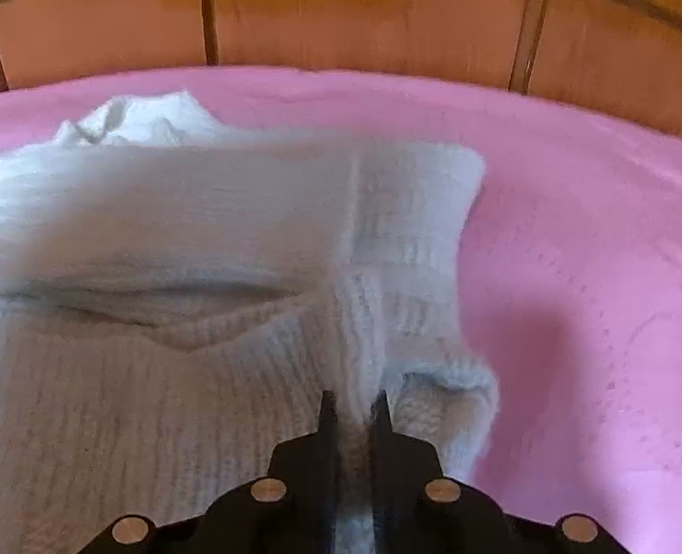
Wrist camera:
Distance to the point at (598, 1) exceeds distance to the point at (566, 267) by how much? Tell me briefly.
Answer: 15.3 centimetres, approximately.
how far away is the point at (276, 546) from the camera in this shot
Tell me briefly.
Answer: It's 6.8 centimetres away.
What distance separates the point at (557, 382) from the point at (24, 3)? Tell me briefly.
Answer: About 72.0 centimetres.
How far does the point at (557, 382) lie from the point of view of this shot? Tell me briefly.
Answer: About 18.4 centimetres from the camera.
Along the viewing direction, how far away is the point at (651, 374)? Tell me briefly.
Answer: 18.5 centimetres from the camera.
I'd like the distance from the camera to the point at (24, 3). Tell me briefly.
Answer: About 40.7 centimetres.
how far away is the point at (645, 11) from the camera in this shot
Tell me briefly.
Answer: It's roughly 37.9 centimetres from the lens.
